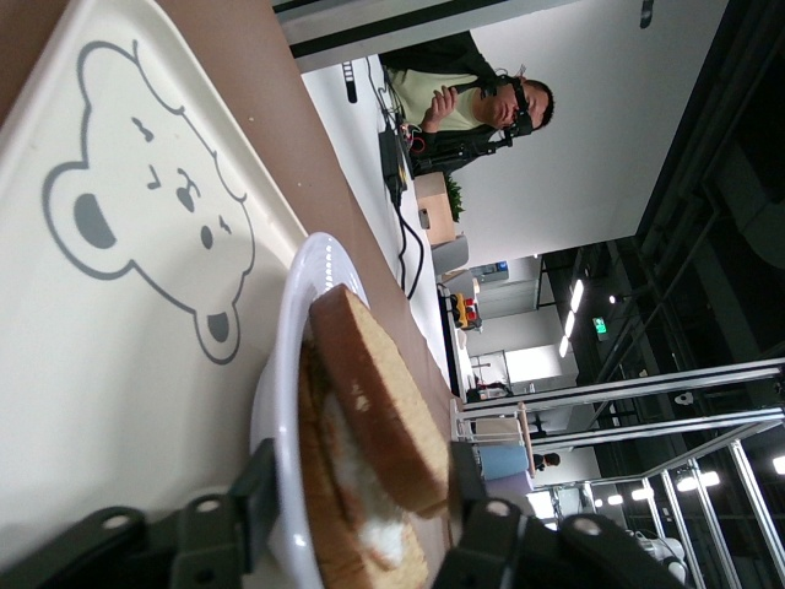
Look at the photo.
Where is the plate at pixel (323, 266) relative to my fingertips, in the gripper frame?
Left: 2.5 cm, up: 7.2 cm, forward: 7.1 cm
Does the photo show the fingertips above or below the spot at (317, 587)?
Above
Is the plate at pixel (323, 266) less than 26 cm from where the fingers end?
Yes
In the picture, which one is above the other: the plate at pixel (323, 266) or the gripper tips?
The plate at pixel (323, 266)
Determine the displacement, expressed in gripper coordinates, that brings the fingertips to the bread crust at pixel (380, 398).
Right: 0.5 cm, up: 2.6 cm, forward: 0.9 cm
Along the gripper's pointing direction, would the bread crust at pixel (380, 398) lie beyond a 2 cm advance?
No
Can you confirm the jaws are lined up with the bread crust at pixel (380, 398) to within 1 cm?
No
